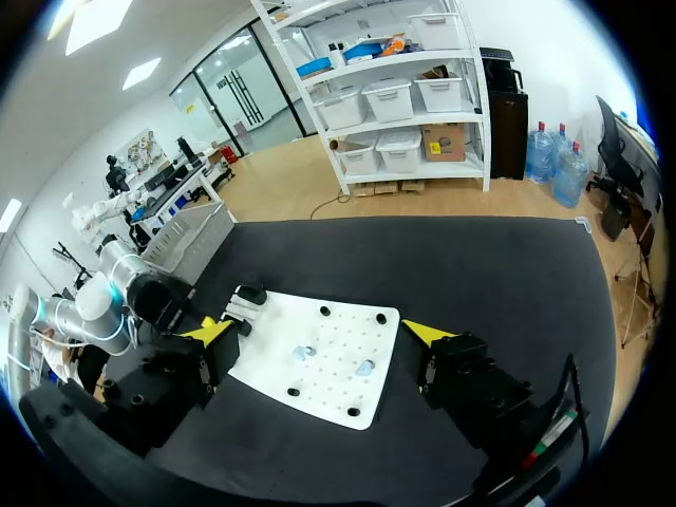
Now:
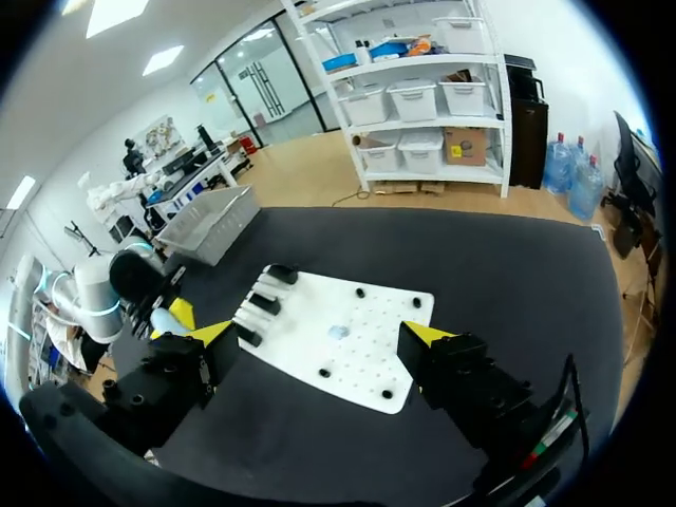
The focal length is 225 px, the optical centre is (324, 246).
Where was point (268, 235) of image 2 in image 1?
[241, 253]
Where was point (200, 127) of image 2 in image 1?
[180, 139]
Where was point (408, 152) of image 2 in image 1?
[386, 153]
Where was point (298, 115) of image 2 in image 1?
[277, 121]
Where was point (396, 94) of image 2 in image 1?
[371, 95]
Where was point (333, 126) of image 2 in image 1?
[311, 130]
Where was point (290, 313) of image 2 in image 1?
[261, 333]
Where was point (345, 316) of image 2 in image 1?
[312, 335]
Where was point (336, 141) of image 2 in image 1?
[315, 145]
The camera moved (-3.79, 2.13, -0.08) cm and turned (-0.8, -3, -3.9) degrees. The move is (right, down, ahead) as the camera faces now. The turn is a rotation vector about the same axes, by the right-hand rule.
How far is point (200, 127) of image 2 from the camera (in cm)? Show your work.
In image 1: (180, 139)
Lens distortion: too large to triangulate
Depth ≈ 287.6 cm
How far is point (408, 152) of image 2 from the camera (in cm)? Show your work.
In image 1: (386, 153)
Lens distortion: too large to triangulate
Depth ≈ 136.8 cm
